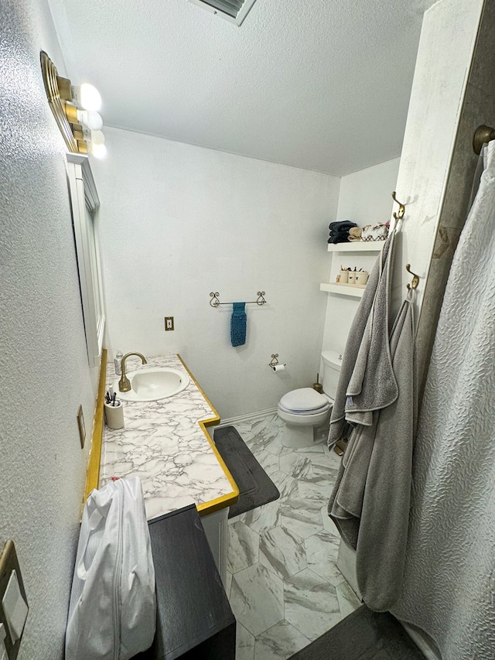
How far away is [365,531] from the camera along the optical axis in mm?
1062

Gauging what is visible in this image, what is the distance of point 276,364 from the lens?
2650mm

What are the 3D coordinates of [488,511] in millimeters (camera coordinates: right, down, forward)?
(749, 562, 813)

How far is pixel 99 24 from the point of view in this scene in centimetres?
98

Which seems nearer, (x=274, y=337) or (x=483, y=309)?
(x=483, y=309)

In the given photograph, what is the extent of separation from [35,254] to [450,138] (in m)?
1.23

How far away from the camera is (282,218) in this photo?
2.34 m

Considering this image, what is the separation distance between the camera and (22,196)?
1.49 ft

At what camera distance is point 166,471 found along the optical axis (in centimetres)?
101

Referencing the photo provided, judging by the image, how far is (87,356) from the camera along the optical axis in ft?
3.34

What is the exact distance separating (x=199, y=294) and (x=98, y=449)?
140 centimetres

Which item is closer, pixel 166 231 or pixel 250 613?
pixel 250 613

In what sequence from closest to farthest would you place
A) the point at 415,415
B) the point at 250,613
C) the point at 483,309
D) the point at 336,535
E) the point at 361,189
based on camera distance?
the point at 483,309 → the point at 415,415 → the point at 250,613 → the point at 336,535 → the point at 361,189

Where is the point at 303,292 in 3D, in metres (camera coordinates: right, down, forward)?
(0.56, -0.38, 2.61)

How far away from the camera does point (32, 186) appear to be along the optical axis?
0.51 metres

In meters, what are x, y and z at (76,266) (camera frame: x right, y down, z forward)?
(-0.59, -0.22, 0.90)

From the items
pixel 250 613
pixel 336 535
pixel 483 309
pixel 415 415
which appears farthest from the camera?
pixel 336 535

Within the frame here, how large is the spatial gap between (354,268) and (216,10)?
1902 mm

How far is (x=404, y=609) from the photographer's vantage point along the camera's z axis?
1.12m

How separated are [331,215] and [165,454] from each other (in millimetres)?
2453

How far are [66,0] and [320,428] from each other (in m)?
2.87

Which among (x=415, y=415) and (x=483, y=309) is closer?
(x=483, y=309)

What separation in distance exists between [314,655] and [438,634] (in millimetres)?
500
